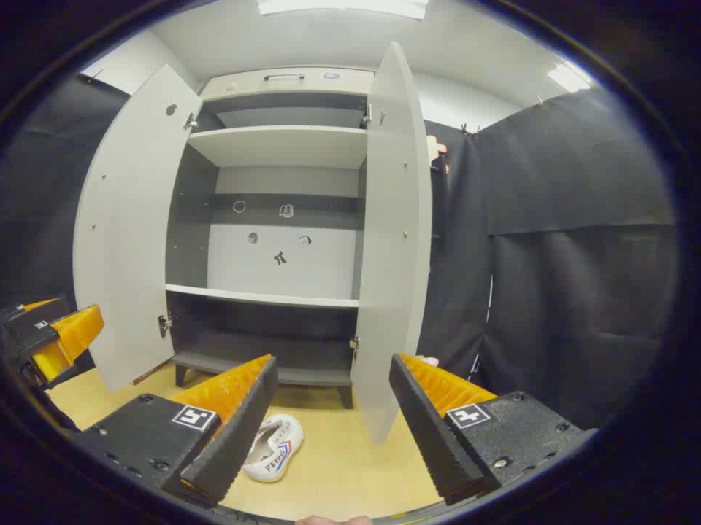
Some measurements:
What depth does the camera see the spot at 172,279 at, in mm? 467 millimetres
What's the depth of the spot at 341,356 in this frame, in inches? 22.9 inches
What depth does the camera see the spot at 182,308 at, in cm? 50.6 centimetres
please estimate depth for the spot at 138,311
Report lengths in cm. 31.6 centimetres
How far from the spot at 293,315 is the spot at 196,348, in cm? 33.0 centimetres
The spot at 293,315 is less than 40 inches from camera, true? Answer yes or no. Yes
